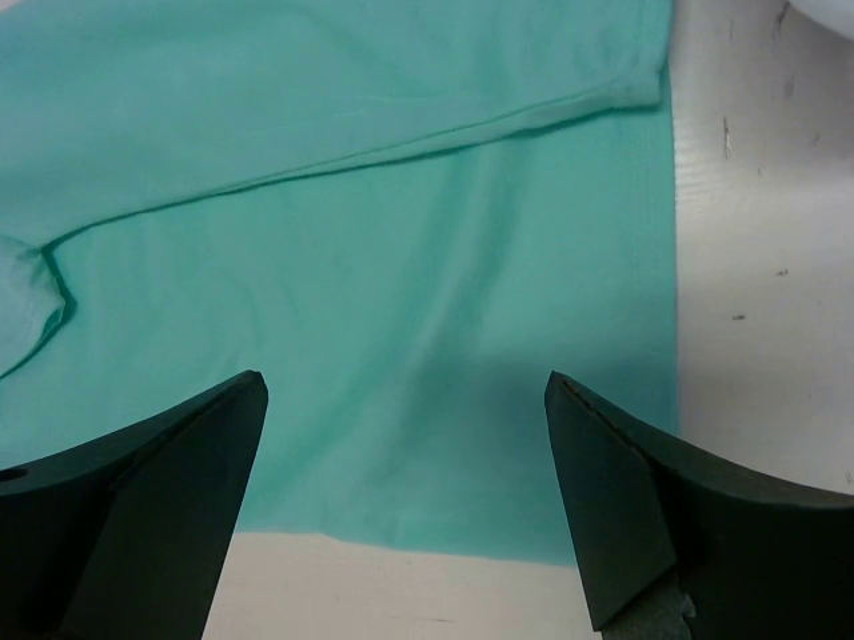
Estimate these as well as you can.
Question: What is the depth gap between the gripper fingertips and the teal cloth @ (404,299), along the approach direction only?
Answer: 8.7 centimeters along the approach axis.

